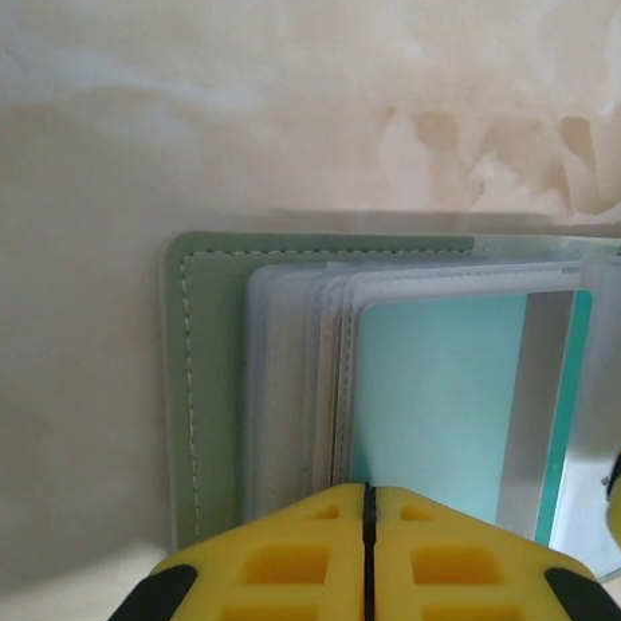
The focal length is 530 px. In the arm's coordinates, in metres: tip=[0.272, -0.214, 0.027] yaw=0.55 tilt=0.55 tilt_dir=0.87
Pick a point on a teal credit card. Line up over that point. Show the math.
Teal credit card: pixel (436, 396)
Where the gripper would land: (333, 470)
Offset right in the picture ≈ 0.018 m
Offset up in the picture ≈ 0.016 m
Picture right, in the arm's axes = (cos(yaw), sin(yaw)) = (cos(0.55), sin(0.55)) = (0.853, 0.523)
Picture up, in the arm's axes = (-sin(yaw), cos(yaw)) = (-0.523, 0.853)
Move = offset right × picture right + offset up × picture up = 0.018 × (0.853, 0.523) + 0.016 × (-0.523, 0.853) = (0.007, 0.023) m
Goal = tip + move = (0.272, -0.214) + (0.007, 0.023) = (0.279, -0.191) m
Distance to move = √(0.007² + 0.023²) = 0.024 m
Lined up before moving (within 0.02 m)? 0.024 ≥ 0.02, so no
